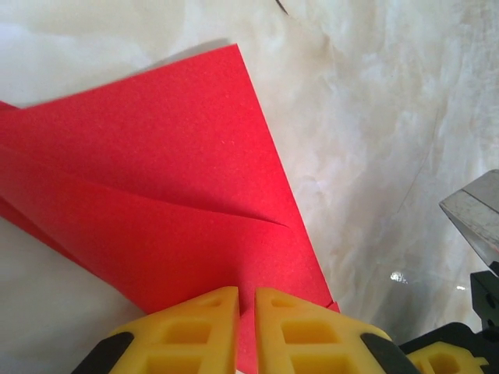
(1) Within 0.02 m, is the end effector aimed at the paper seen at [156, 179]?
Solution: No
